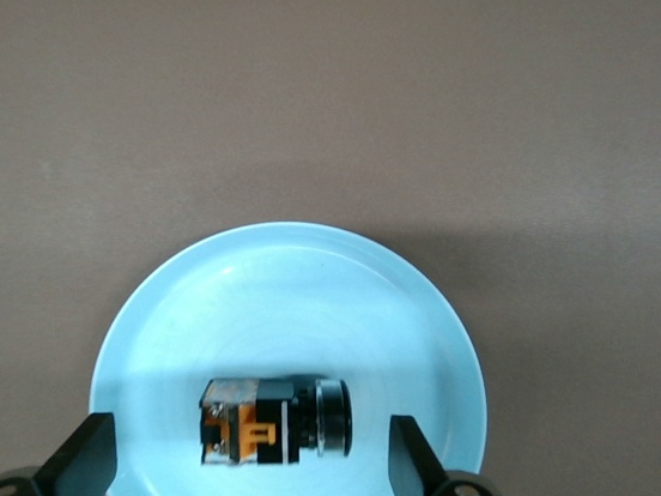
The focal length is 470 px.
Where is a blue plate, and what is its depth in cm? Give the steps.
Pixel: (282, 298)
Endpoints: (92, 385), (483, 385)
Apparent size = 483 - 92 = 391 px
Real size ≈ 18.5 cm
Depth = focal length * real size / apparent size = 470 * 18.5 / 391 = 22.2 cm
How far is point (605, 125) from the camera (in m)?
0.228
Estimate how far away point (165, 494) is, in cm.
23.3
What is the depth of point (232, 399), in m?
0.207
